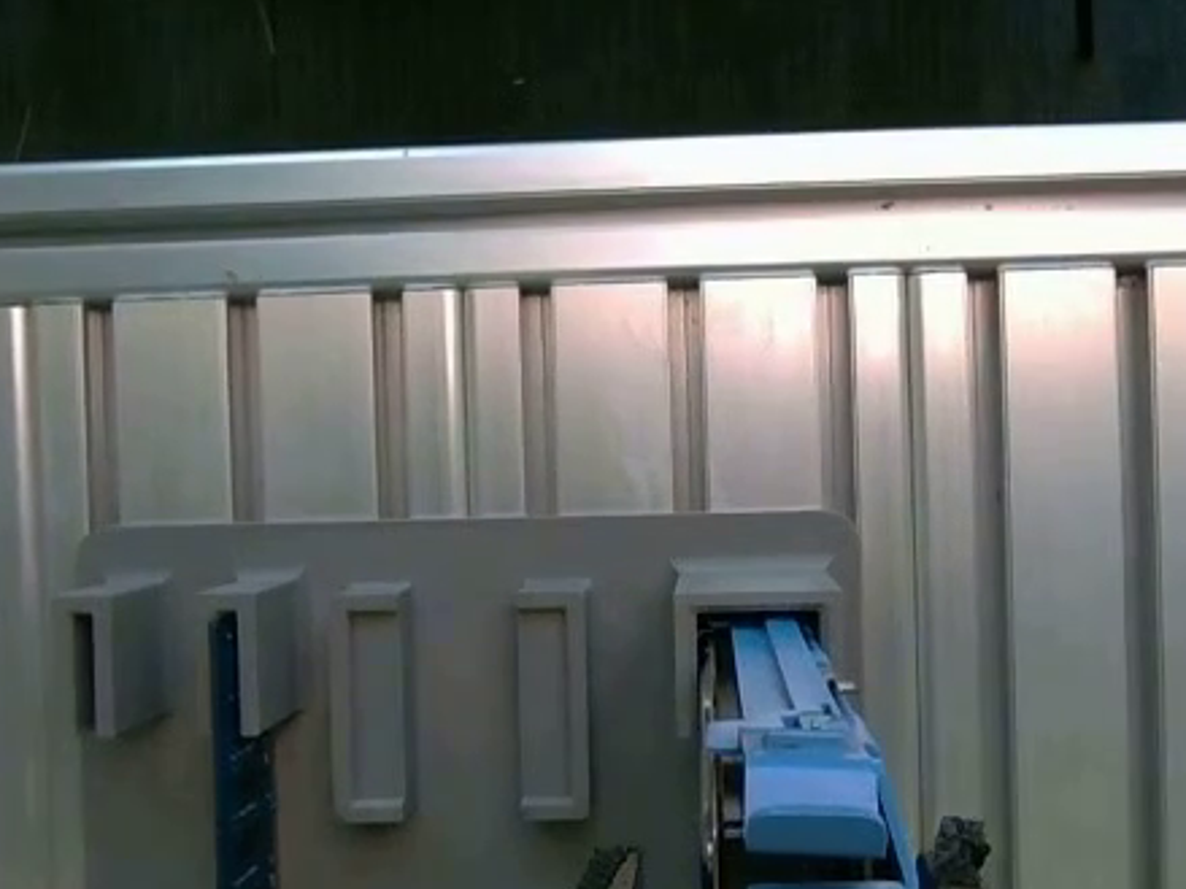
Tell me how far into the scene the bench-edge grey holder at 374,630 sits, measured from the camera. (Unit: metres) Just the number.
0.270
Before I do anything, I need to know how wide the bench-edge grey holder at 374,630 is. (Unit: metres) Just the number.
0.020
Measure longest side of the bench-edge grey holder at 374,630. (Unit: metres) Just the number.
0.060
